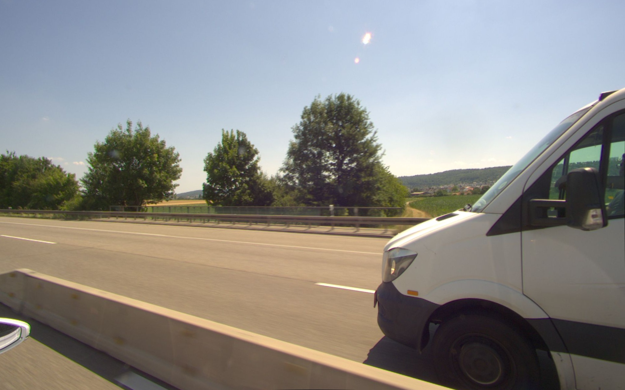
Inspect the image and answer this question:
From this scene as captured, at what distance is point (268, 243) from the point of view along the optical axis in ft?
39.1

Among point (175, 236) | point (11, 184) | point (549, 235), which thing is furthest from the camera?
point (11, 184)

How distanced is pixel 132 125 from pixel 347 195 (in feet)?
71.6

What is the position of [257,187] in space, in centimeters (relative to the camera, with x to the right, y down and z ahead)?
(-560, -134, 3234)

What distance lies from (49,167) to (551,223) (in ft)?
181

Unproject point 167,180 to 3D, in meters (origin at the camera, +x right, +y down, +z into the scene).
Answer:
(-14.48, -1.96, 31.90)

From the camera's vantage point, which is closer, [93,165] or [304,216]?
[304,216]

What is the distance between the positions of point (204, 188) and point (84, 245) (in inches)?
922

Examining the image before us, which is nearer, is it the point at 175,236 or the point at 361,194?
the point at 175,236

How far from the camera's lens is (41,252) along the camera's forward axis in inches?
389

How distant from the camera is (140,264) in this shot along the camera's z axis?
26.2 ft

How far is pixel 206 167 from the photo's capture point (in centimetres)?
3421

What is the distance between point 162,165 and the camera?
32709 mm

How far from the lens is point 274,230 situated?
53.5ft

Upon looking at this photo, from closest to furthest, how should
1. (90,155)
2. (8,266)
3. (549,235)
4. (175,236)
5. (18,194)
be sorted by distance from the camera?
(549,235), (8,266), (175,236), (90,155), (18,194)

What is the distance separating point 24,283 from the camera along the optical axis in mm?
4430

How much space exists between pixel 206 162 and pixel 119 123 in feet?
28.6

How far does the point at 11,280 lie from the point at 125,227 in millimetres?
16501

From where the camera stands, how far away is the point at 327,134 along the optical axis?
87.0ft

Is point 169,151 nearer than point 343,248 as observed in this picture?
No

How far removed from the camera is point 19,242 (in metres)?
12.3

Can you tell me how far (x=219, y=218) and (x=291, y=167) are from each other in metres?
11.3

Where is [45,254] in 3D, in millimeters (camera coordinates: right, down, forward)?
(-7899, 1524, 9426)
